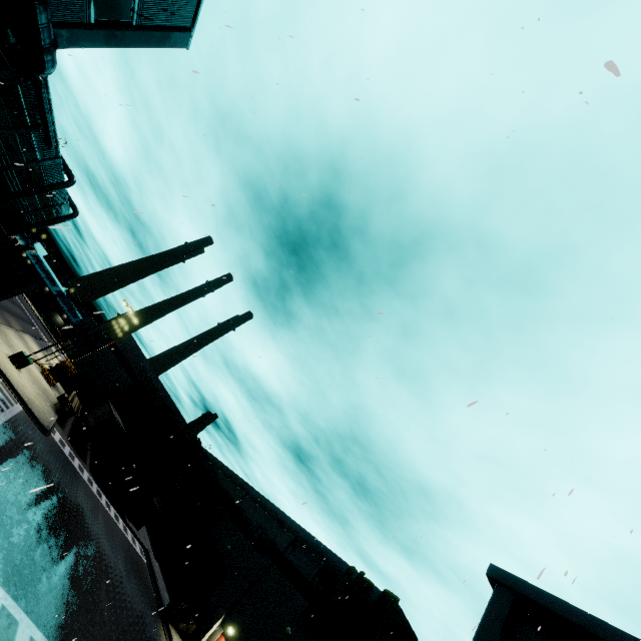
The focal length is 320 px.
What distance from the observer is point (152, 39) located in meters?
13.8

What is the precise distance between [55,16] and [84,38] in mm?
1066

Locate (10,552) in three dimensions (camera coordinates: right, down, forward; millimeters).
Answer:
(-11085, 8291, 11461)

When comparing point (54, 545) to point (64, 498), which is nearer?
point (54, 545)

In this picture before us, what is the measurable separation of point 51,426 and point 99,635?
729 inches

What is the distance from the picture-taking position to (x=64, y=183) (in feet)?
162

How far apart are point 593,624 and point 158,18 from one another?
32701 millimetres

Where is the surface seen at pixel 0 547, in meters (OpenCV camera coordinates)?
(-11.09, 7.86, 11.11)

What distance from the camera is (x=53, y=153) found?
145 feet

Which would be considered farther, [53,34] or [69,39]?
[69,39]

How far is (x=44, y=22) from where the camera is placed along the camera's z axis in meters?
10.2

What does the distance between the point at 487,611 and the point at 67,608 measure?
19868 millimetres

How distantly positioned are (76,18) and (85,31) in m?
0.41

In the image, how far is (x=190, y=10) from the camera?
1359 centimetres

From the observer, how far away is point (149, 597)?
23531 millimetres

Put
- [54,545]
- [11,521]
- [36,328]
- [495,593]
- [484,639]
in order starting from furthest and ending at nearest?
[36,328], [495,593], [484,639], [54,545], [11,521]

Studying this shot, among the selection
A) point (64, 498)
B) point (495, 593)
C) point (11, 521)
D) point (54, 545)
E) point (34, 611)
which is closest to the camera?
point (34, 611)

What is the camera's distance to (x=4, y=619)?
30.3 ft

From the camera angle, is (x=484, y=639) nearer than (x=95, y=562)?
Yes

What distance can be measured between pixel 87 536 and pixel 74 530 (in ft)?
5.93

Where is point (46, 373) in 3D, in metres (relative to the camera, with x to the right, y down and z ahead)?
(-31.38, 6.02, 36.72)

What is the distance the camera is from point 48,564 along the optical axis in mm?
13344

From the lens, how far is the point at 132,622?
17.8 metres
